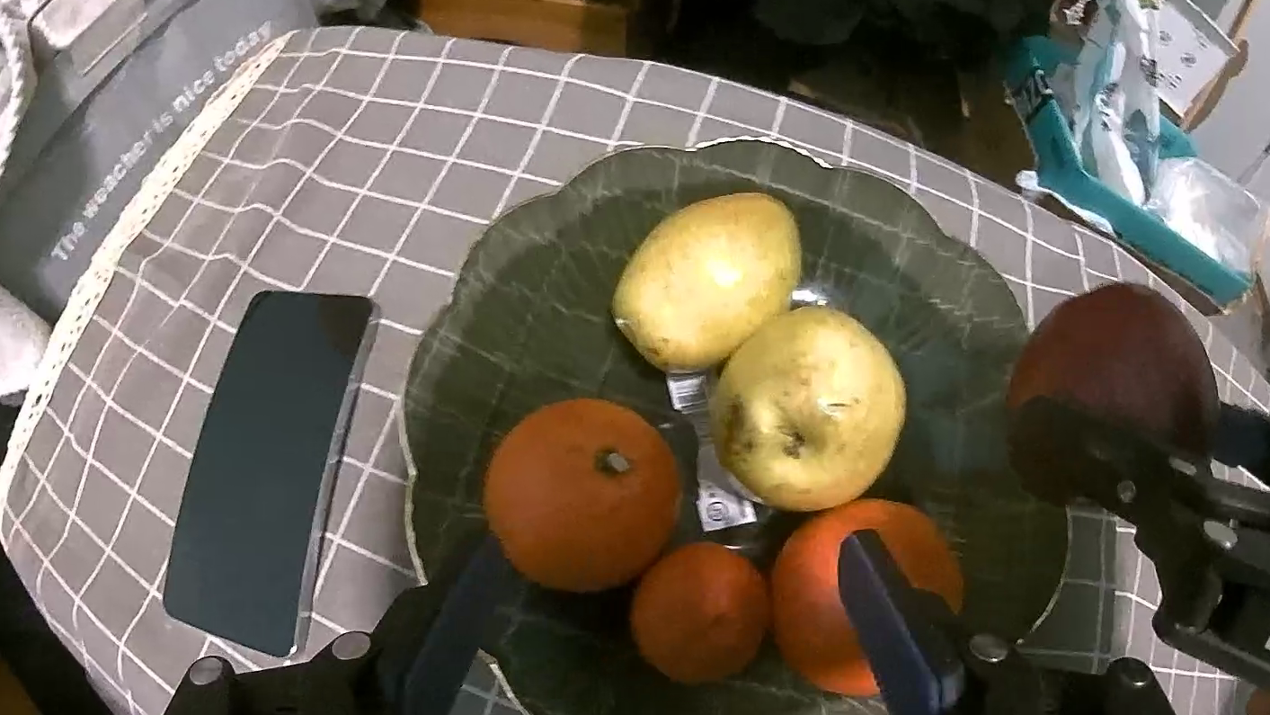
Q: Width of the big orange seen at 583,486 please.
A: About 59 mm, judging by the image.
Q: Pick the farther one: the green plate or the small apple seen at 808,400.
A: I think the green plate.
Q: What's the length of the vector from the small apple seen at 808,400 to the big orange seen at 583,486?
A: Estimated: 67 mm.
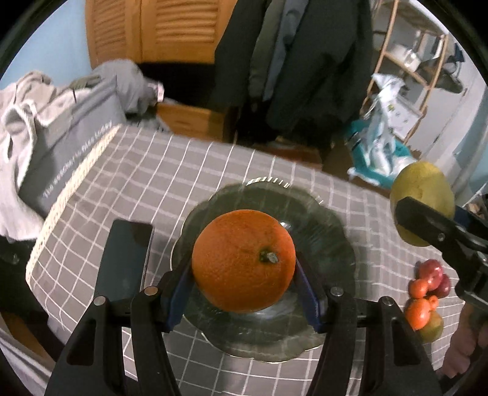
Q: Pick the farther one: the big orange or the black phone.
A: I think the black phone.
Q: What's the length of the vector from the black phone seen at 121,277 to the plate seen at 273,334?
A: Estimated: 220 mm.
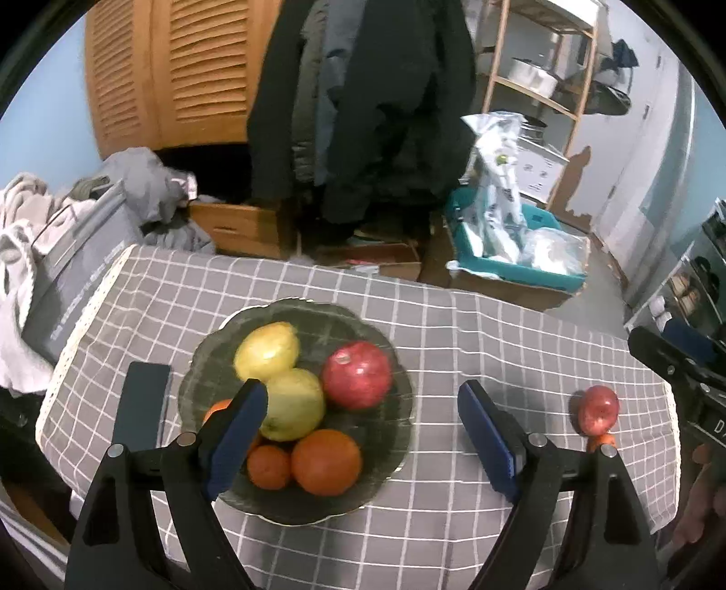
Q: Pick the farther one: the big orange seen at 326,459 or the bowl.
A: I think the bowl.
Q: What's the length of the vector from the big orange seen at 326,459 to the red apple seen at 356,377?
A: Estimated: 81 mm.
